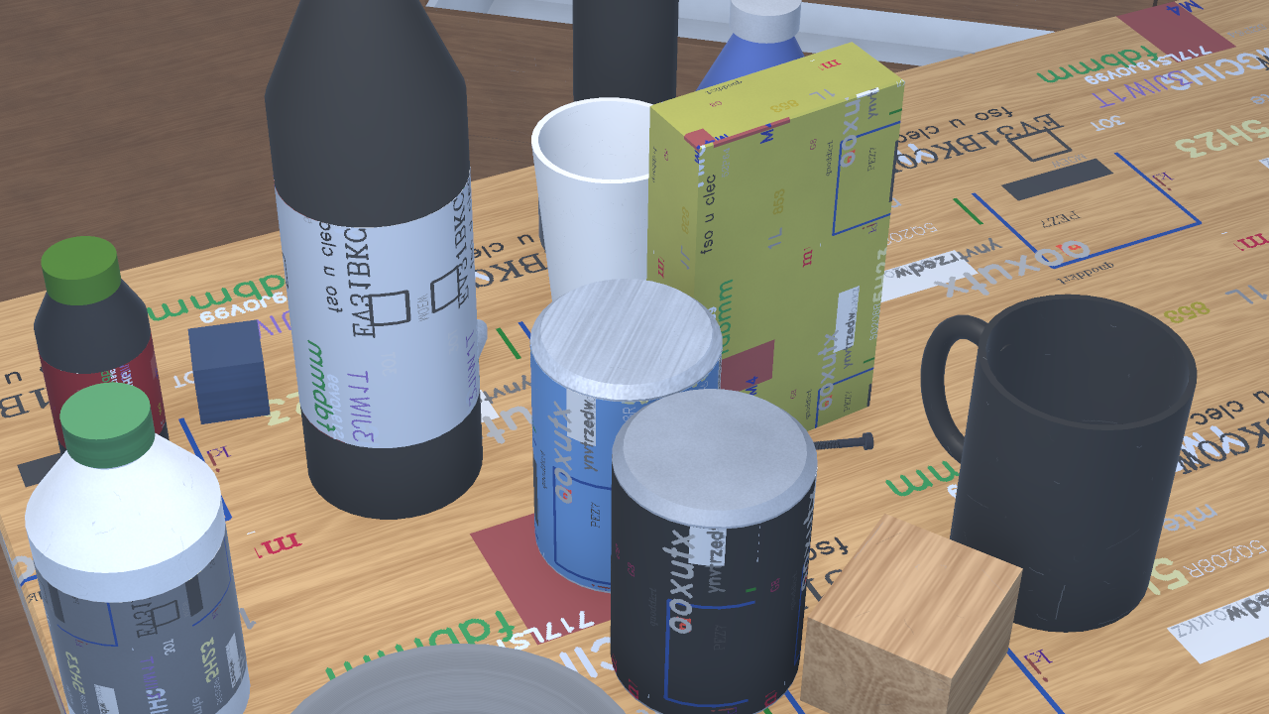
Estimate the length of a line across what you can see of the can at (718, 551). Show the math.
Actual span ≈ 7.2 cm
Edges: (610, 550), (809, 553)
Span in the image = √((809 - 610)² + (553 - 550)²) = 199 px
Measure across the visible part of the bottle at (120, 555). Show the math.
Actual span ≈ 6.6 cm
Edges: (36, 569), (227, 539)
Span in the image = √((227 - 36)² + (569 - 539)²) = 193 px
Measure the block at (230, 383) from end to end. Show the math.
Actual span ≈ 4.2 cm
Edges: (222, 325), (235, 419)
Span in the image = √((235 - 222)² + (419 - 325)²) = 95 px
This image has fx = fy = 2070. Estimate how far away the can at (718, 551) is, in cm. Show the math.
Depth = focal length · actual span / span in the image = 2070 · 7.2 / 199 = 74.9 cm
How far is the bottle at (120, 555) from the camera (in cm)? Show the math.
Depth = focal length · actual span / span in the image = 2070 · 6.6 / 193 = 70.8 cm
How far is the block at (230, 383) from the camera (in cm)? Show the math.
Depth = focal length · actual span / span in the image = 2070 · 4.2 / 95 = 91.5 cm
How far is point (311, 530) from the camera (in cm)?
86.5
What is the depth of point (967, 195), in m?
1.063
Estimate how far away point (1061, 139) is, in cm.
110.6
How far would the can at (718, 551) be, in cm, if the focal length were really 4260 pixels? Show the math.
Depth = focal length · actual span / span in the image = 4260 · 7.2 / 199 = 154.1 cm
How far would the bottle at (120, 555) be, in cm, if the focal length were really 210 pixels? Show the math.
Depth = focal length · actual span / span in the image = 210 · 6.6 / 193 = 7.2 cm
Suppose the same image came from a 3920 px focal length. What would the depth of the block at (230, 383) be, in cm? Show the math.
Depth = focal length · actual span / span in the image = 3920 · 4.2 / 95 = 173.3 cm
